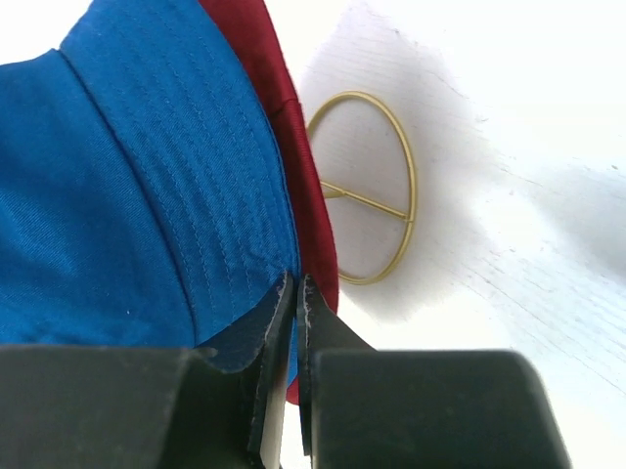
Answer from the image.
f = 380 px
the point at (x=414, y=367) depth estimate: 0.03 metres
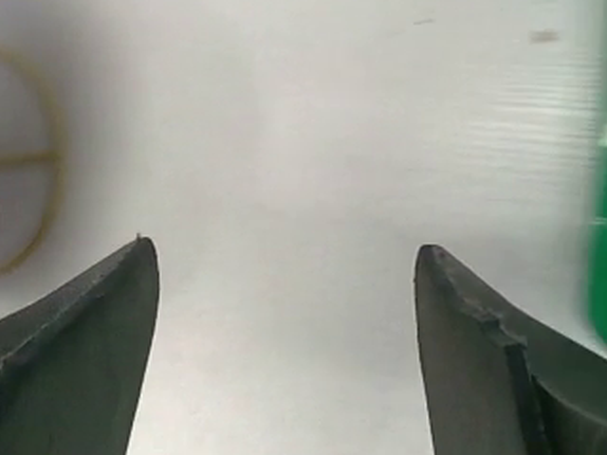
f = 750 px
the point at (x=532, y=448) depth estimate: 0.07 metres
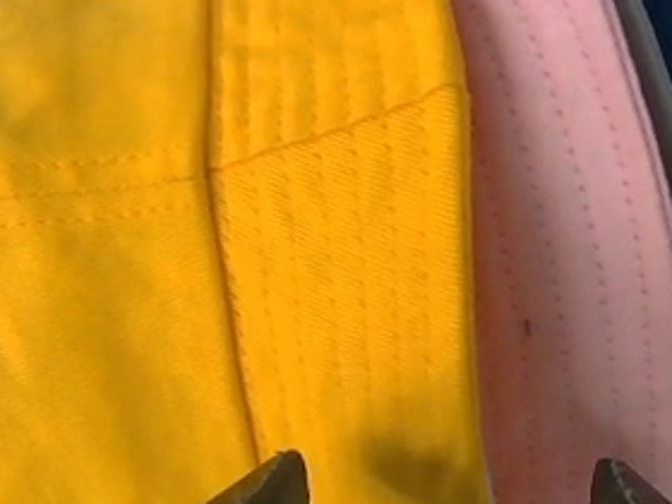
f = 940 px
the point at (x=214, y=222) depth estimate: 0.18 metres
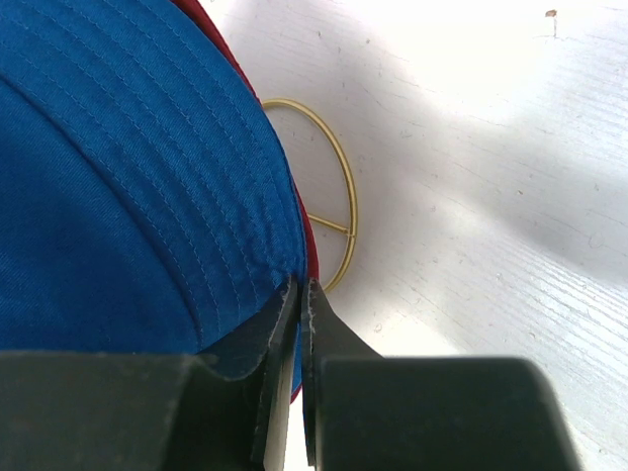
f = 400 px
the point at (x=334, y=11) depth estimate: 0.22 metres
